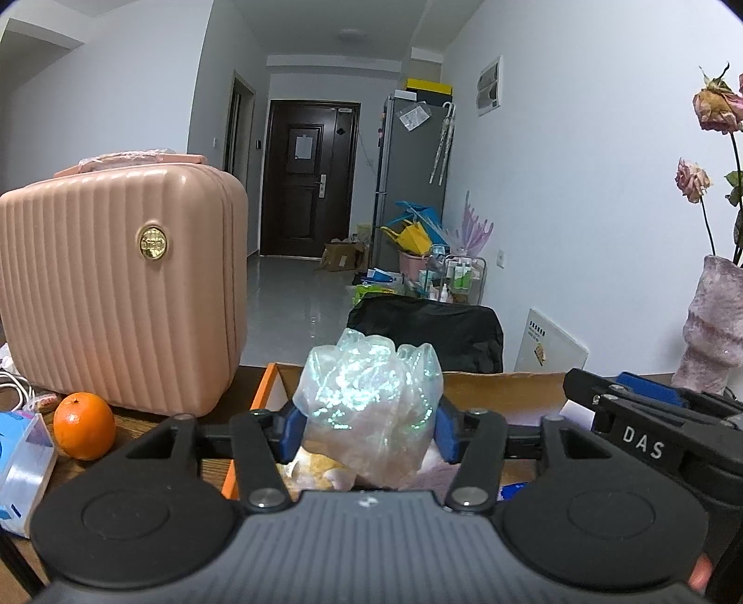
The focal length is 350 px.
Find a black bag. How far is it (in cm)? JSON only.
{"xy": [425, 330], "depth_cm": 107.7}
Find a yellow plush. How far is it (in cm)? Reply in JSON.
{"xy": [316, 465], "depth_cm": 17.7}
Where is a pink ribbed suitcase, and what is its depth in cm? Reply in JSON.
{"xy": [121, 288], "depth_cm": 22.9}
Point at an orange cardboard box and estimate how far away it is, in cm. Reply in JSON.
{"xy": [502, 390], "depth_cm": 31.7}
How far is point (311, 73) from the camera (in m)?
3.632
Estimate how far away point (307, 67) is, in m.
3.513
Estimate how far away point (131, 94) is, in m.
1.772
